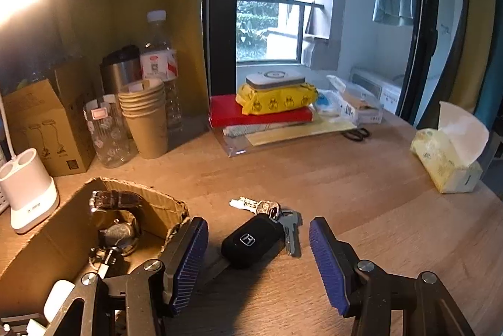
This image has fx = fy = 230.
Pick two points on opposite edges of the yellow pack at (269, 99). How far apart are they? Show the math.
Actual size: about 14.4 cm
Edge pixels: (236, 99), (316, 99)
Size in pixels = 316 - 236 = 80 px
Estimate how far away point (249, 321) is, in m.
0.152
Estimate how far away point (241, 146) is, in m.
0.361
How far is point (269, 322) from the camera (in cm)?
15.2
